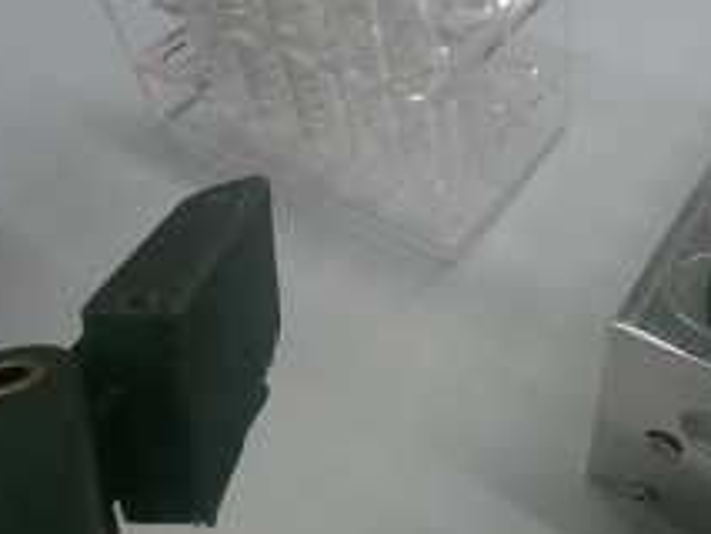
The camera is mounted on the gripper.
Question: How far away does point (629,185) sit from the point where this was shot? Answer in cm.
Answer: 25.3 centimetres or so.

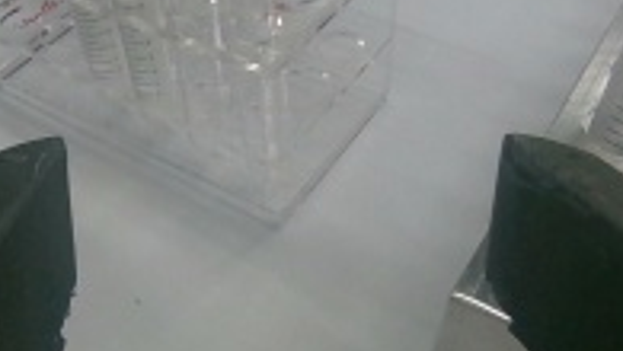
Question: How far away does point (116,129) sit from the point where this was shot? Answer in cm.
Answer: 27.8 centimetres or so.

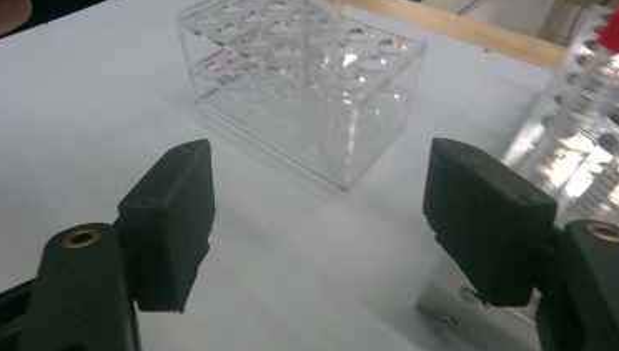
Question: How far away does point (9,47) sit from the point where this was shot? Answer in cm.
Answer: 34.7 centimetres or so.

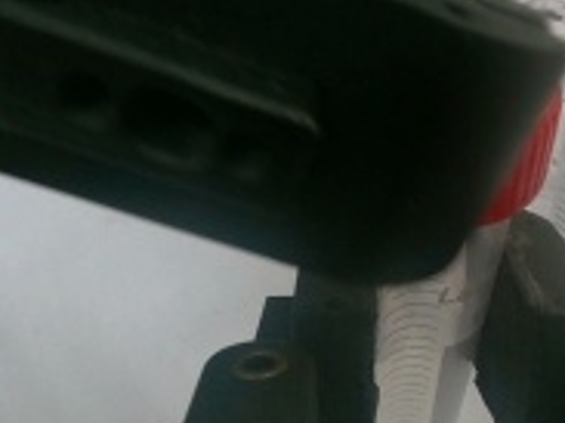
Question: How far away does point (544,94) sit from the point where this was shot? Answer in cm.
Answer: 4.6 centimetres or so.

